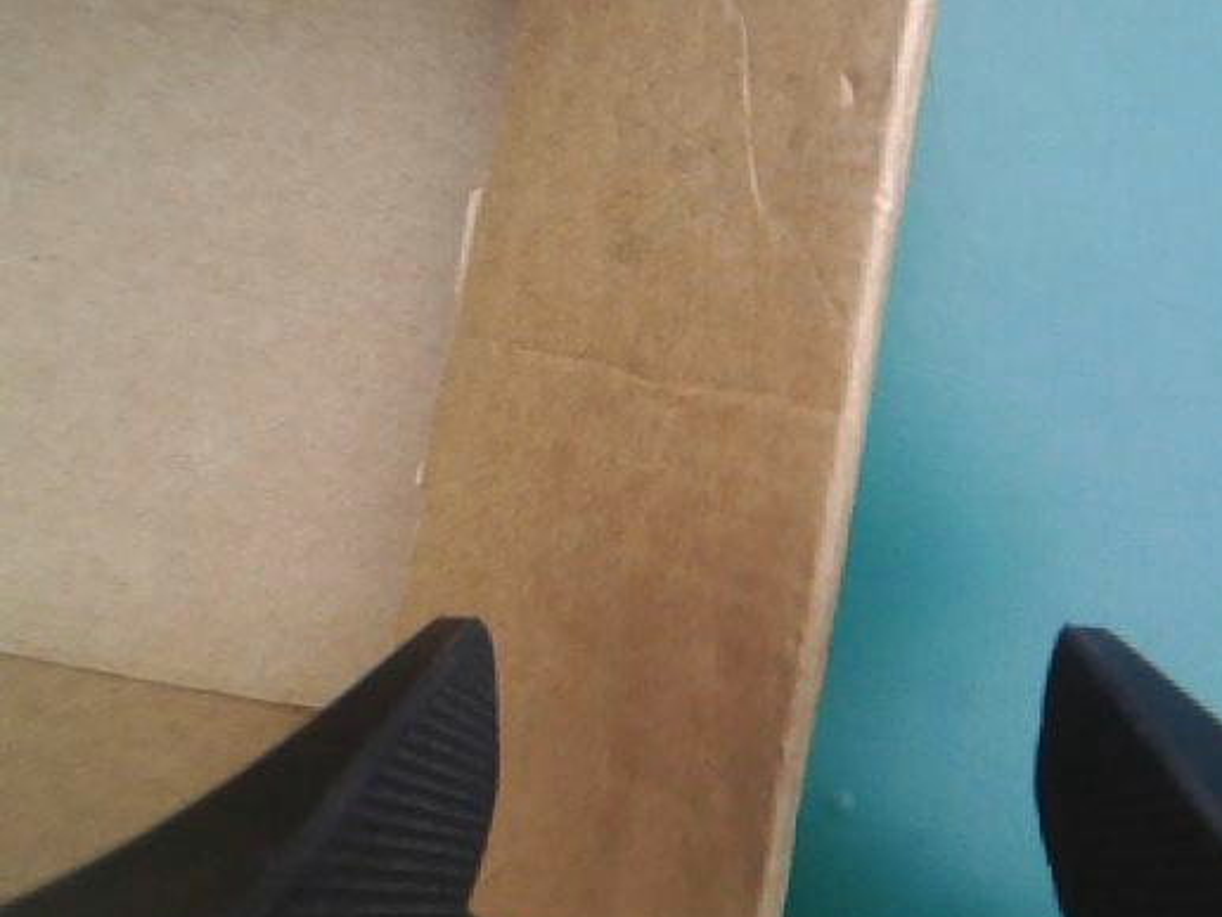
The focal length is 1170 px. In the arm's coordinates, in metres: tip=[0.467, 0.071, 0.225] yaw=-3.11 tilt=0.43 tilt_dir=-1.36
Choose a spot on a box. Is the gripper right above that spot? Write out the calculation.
Box: at (287, 216)
Where the gripper would land: (772, 691)
Offset right in the image ≈ -0.116 m
Offset up in the image ≈ 0.078 m
Image right, in the arm's axes = (cos(yaw), sin(yaw)) = (cos(-3.11), sin(-3.11)) = (-1.000, -0.032)
Image up, in the arm's axes = (-sin(yaw), cos(yaw)) = (0.032, -1.000)
Move = offset right × image right + offset up × image up = -0.116 × (-1.000, -0.032) + 0.078 × (0.032, -1.000) = (0.118, -0.074) m
New position = tip + move = (0.467, 0.071) + (0.118, -0.074) = (0.585, -0.003) m
Length of the move = √(0.118² + (-0.074)²) = 0.139 m
Lined up (within 0.02 m)? 0.139 ≥ 0.02, so no
